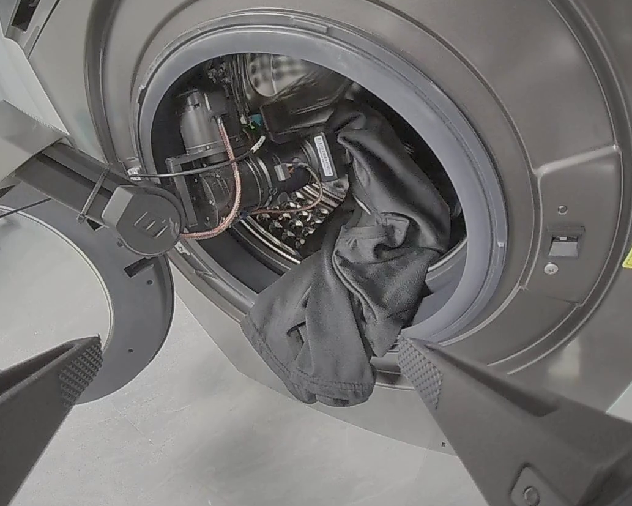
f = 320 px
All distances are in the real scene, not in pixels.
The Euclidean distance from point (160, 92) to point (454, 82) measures 20.3cm.
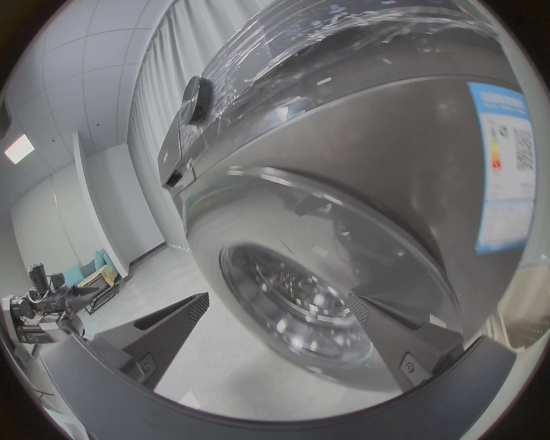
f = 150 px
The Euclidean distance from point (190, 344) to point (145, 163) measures 267.3cm.
